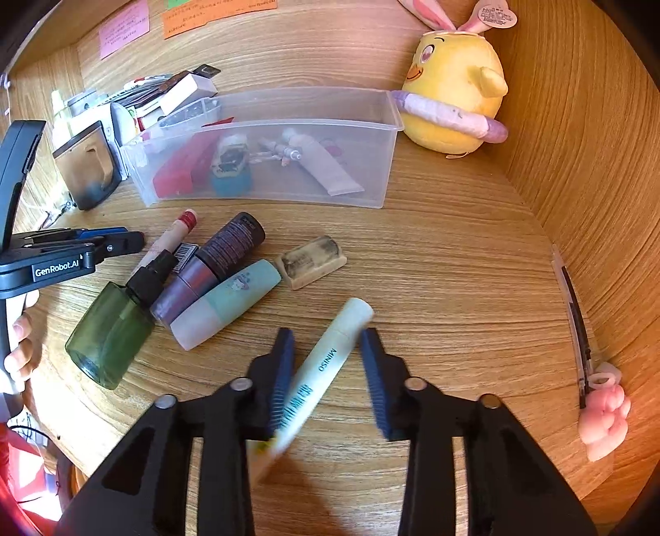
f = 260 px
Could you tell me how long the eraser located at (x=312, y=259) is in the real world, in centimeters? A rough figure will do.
Around 4cm
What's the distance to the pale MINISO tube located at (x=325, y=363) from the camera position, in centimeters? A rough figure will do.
Around 11cm
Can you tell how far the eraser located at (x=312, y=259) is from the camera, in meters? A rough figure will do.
Around 0.15m
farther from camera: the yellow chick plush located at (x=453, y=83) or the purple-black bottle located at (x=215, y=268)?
The yellow chick plush
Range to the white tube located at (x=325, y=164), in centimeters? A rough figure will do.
Around 17cm
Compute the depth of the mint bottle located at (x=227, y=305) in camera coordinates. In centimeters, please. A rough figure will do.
Around 13cm
